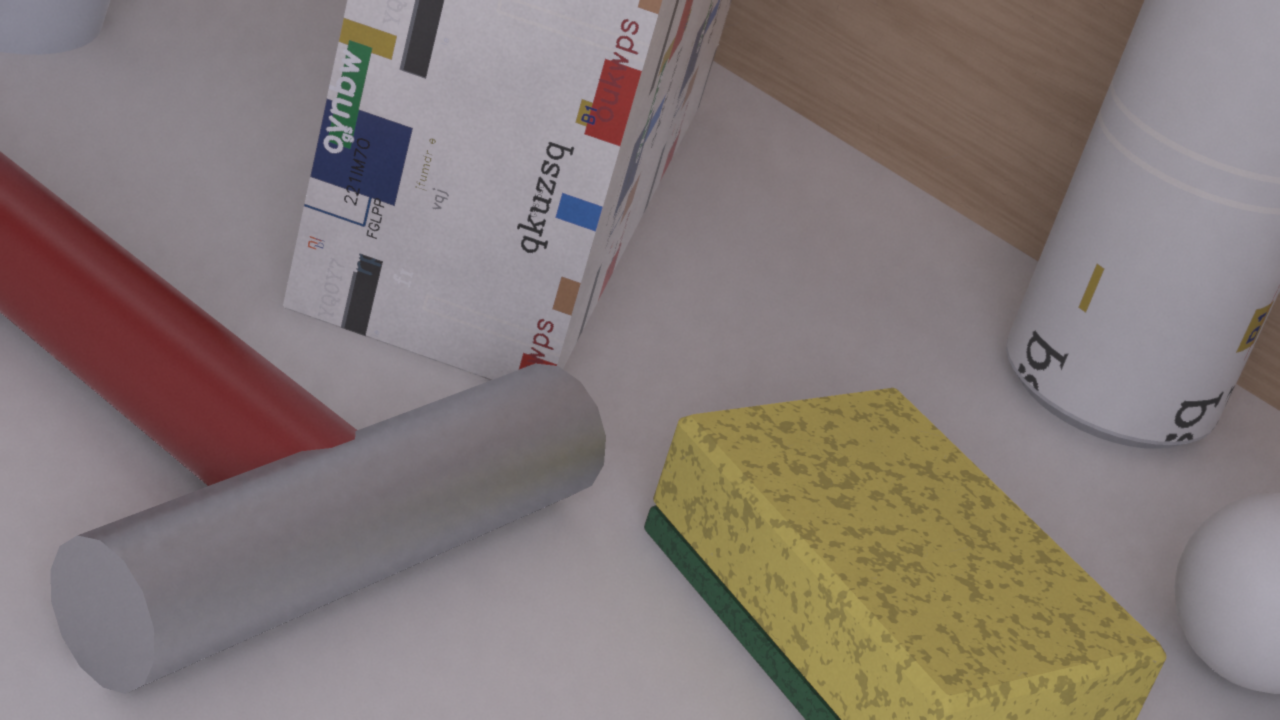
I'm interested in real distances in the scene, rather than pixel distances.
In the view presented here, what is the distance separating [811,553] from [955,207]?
224 millimetres

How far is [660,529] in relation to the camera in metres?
0.447

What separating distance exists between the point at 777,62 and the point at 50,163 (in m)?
0.218

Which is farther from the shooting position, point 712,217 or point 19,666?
point 712,217

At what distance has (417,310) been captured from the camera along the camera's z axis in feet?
1.573

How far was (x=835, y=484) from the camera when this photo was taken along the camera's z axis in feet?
1.416

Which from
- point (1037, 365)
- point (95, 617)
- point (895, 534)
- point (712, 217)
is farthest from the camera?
point (712, 217)

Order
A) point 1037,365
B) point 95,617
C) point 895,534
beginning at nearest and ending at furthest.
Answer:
point 95,617
point 895,534
point 1037,365

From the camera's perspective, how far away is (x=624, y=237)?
0.534m

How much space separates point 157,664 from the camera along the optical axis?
1.201 feet

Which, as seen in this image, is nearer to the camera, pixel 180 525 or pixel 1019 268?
pixel 180 525

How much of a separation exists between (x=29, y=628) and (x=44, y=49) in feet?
0.698

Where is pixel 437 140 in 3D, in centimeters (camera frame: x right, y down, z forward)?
(-4.1, -4.4, 46.0)

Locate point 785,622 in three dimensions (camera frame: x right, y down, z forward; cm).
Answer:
(2.6, 4.8, 41.7)

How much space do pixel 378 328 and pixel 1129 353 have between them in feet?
0.552

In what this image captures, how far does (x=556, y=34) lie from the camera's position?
17.47 inches

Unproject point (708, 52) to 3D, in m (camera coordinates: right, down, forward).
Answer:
(0.018, -0.080, 0.593)

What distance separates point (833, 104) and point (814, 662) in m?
0.256

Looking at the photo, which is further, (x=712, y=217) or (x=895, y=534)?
(x=712, y=217)

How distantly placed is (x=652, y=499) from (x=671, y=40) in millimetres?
97

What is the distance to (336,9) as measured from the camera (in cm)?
62.0

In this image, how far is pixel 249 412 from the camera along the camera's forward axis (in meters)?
0.411

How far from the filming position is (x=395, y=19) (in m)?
0.450
